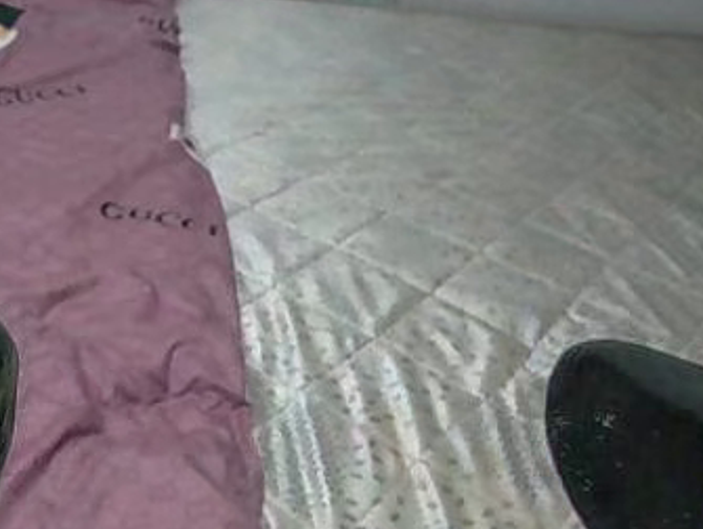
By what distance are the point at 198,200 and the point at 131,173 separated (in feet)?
0.213

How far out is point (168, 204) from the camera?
714 millimetres

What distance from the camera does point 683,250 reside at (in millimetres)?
898

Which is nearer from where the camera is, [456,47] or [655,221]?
[655,221]

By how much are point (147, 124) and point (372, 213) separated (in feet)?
0.760

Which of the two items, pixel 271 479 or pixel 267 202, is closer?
pixel 271 479

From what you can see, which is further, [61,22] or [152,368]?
[61,22]

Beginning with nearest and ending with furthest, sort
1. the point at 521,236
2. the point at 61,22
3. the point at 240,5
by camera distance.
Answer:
the point at 521,236 < the point at 61,22 < the point at 240,5

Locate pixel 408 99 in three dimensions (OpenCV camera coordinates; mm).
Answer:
(66, -202, 1084)

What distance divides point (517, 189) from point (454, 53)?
1.319ft

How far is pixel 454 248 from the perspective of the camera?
0.801 m

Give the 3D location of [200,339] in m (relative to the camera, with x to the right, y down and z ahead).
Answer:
(-0.105, 0.052, 0.583)

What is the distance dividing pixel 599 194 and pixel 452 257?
0.843 feet

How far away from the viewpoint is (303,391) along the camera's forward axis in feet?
1.950

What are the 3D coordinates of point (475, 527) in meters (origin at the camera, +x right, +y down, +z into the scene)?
(0.074, 0.160, 0.526)

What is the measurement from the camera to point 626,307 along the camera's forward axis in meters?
0.781

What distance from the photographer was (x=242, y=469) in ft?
1.658

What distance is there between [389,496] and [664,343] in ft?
1.064

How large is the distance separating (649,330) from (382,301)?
0.757 ft

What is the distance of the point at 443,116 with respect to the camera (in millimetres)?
1061

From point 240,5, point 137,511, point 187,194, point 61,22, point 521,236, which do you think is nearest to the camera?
point 137,511

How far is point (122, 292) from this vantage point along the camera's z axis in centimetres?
60.2

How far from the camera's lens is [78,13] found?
3.271 feet
